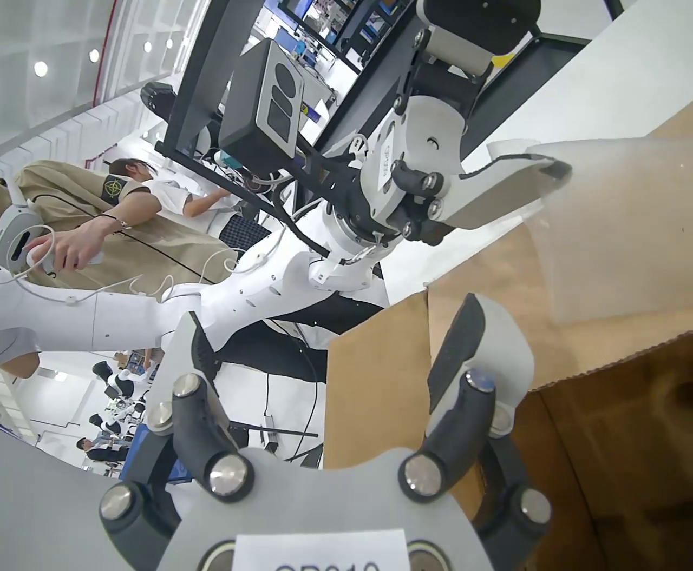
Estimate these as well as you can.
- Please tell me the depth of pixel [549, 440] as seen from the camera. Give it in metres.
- Estimated at 0.217m.
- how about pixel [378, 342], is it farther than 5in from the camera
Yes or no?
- yes
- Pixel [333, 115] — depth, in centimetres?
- About 74.5cm from the camera.
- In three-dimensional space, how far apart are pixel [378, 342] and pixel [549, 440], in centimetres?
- It comes to 16.6cm.
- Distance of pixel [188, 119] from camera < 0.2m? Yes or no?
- no
